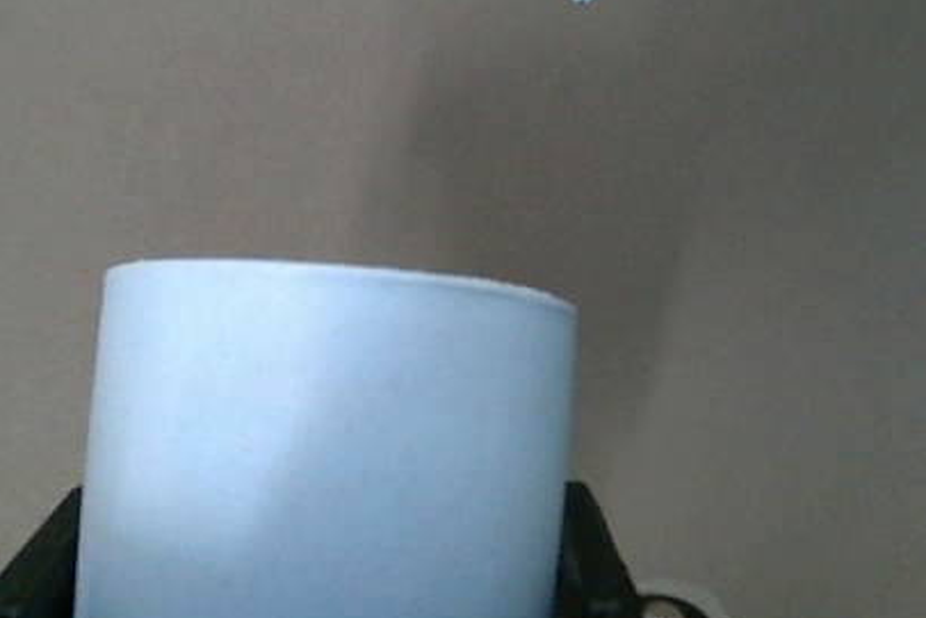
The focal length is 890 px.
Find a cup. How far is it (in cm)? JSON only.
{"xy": [329, 448], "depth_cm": 10.2}
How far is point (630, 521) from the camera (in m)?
0.281
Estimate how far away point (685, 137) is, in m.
0.276
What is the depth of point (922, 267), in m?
0.277
